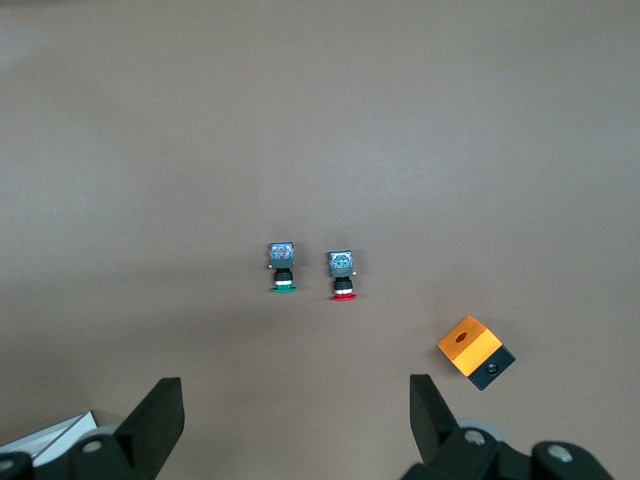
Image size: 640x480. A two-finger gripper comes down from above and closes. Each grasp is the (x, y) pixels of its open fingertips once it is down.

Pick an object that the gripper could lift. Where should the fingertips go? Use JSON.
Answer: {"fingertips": [[267, 266], [300, 264]]}

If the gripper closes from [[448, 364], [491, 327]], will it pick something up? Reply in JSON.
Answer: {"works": true}

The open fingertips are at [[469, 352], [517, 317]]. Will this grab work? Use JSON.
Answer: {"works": false, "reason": "finger_hits_object"}

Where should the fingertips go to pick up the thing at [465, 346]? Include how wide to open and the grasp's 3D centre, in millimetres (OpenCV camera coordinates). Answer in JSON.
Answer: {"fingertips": [[456, 373], [497, 332]], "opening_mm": 89, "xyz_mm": [237, 171, 592]}

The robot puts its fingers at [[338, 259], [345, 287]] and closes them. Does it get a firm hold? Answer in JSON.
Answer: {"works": false, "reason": "too_narrow"}

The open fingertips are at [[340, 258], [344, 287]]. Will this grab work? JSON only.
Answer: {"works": false, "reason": "too_narrow"}

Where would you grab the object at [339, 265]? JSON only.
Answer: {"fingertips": [[326, 276], [359, 271]]}

